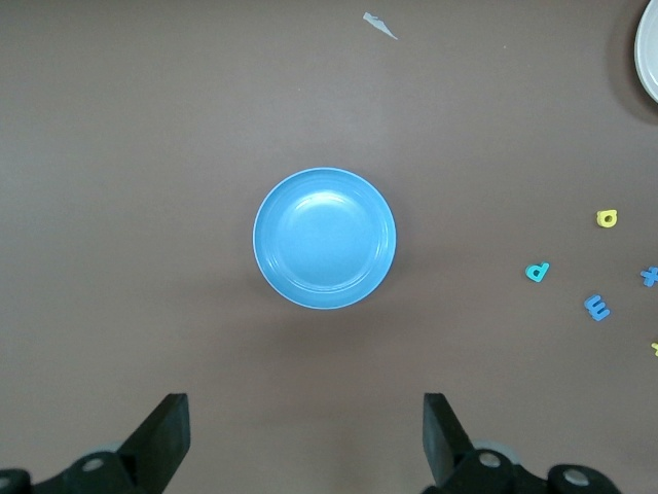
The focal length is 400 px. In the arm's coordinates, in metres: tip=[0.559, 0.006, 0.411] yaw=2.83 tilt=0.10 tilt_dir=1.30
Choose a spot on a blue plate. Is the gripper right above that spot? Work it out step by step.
Blue plate: pixel (325, 225)
Spot straight below the gripper: (323, 240)
Error right in the image ≈ 0.003 m
Error up in the image ≈ 0.022 m
Image right, in the arm's axes = (cos(yaw), sin(yaw)) = (cos(2.83), sin(2.83)) = (-0.952, 0.307)
Image up, in the arm's axes = (-sin(yaw), cos(yaw)) = (-0.307, -0.952)
Move = error right × image right + error up × image up = 0.003 × (-0.952, 0.307) + 0.022 × (-0.307, -0.952) = (-0.010, -0.020) m
New position = tip + move = (0.559, 0.006) + (-0.010, -0.020) = (0.549, -0.014) m
Length of the move = √((-0.010)² + (-0.020)²) = 0.022 m
Lined up (within 0.02 m)? 0.022 ≥ 0.02, so no
